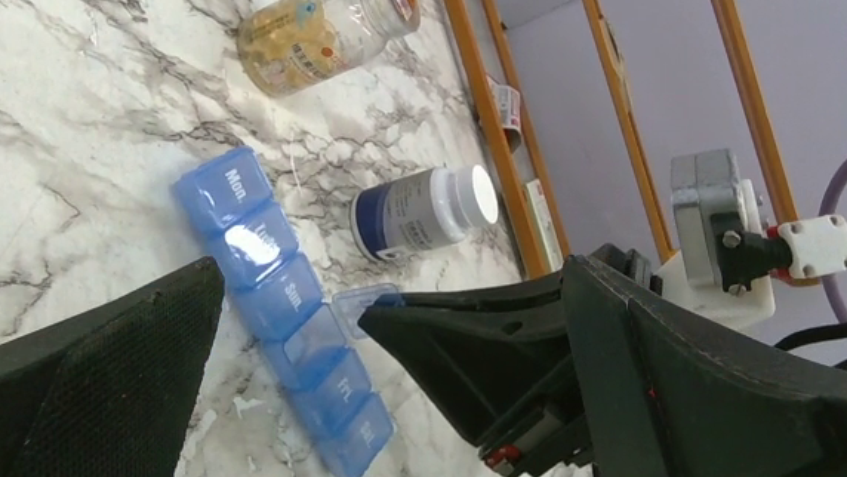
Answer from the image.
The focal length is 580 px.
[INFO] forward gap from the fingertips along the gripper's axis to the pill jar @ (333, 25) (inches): 7.0
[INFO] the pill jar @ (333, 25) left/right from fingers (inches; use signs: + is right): -1.4
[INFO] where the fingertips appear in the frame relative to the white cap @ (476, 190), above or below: below
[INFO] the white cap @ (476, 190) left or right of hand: right
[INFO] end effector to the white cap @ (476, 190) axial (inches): 5.8
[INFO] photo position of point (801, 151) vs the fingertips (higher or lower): higher
